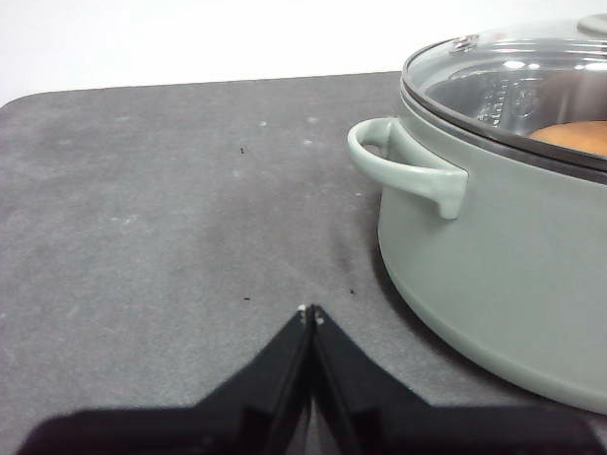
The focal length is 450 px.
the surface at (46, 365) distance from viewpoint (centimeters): 26.6
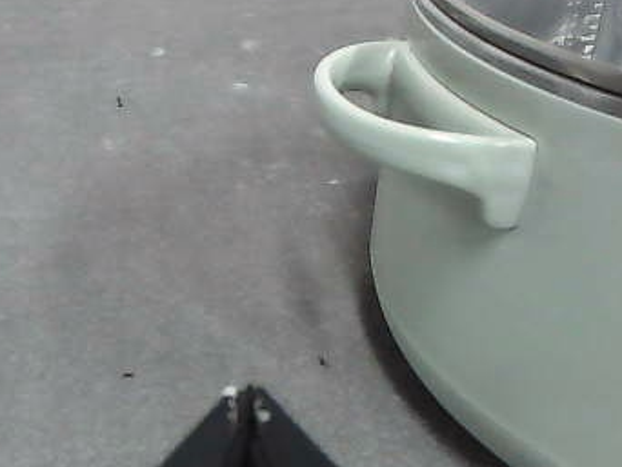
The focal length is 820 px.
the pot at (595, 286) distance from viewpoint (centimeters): 20.3
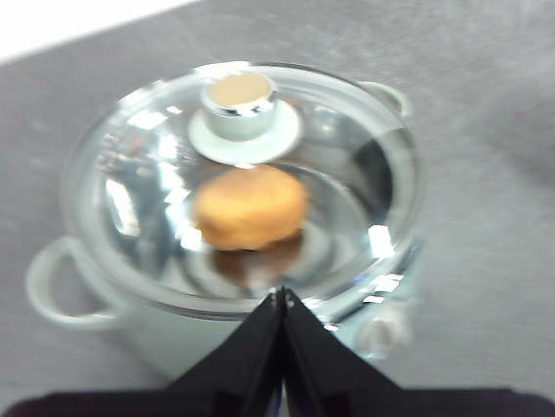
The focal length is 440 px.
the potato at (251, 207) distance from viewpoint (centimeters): 32.5
